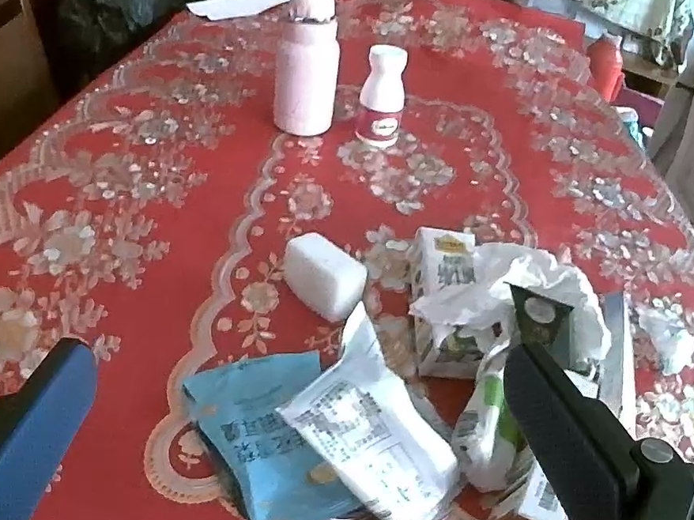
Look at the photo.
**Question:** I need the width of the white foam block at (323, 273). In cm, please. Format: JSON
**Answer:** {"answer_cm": 6.4}

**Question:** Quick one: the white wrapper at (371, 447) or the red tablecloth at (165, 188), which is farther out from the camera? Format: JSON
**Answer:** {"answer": "red tablecloth"}

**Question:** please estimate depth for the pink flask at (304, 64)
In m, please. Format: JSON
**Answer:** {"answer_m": 0.489}

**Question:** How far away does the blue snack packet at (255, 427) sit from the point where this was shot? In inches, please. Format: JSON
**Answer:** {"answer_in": 9.9}

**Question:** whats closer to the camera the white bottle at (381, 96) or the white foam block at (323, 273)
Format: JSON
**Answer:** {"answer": "white foam block"}

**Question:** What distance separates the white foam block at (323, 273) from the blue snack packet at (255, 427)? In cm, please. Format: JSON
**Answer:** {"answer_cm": 11.6}

